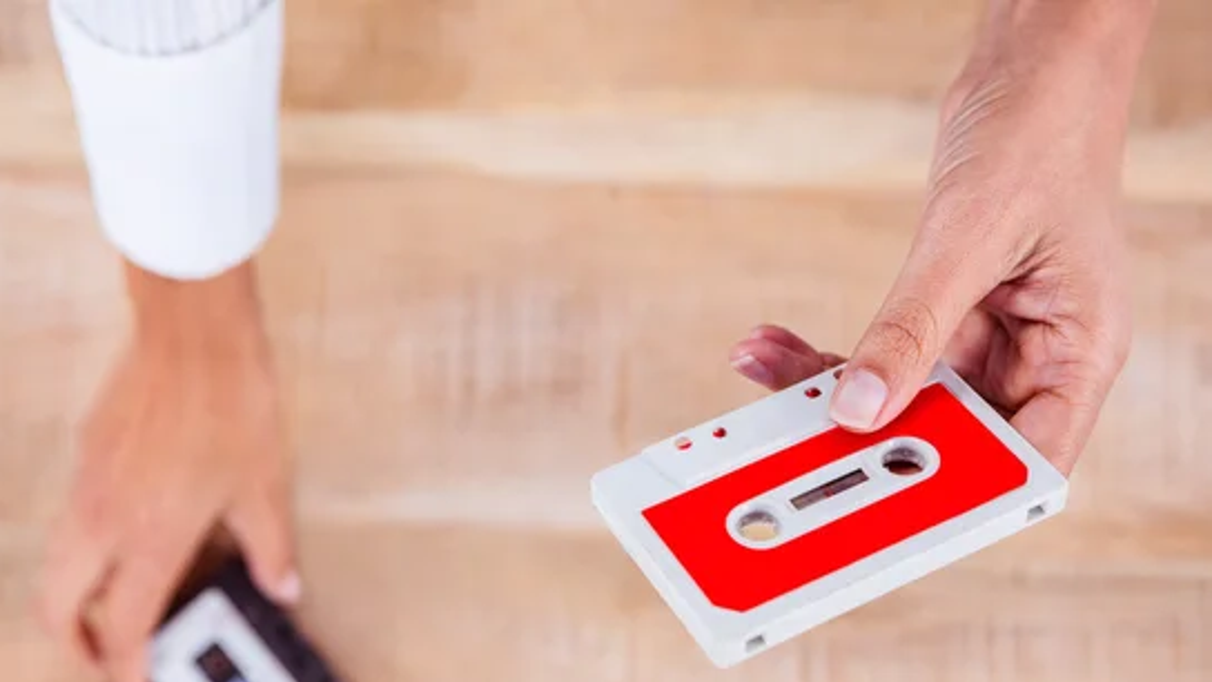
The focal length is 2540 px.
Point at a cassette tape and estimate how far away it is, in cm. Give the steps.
Location: (818, 507)
Edge pixels: (627, 547), (1046, 462)
Size in the image = sqrt((1046 - 627)^2 + (547 - 462)^2) = 428 px
Real size: about 12.4 cm
Depth = focal length * real size / size in the image = 2540 * 12.4 / 428 = 73.6 cm
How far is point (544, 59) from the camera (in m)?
1.006
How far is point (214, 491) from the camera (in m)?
0.913
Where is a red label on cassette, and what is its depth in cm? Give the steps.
Location: (841, 536)
Edge pixels: (676, 558), (1005, 446)
Size in the image = sqrt((1005 - 676)^2 + (558 - 446)^2) = 348 px
Real size: about 10.0 cm
Depth = focal length * real size / size in the image = 2540 * 10.0 / 348 = 73.0 cm
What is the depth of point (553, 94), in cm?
99.9
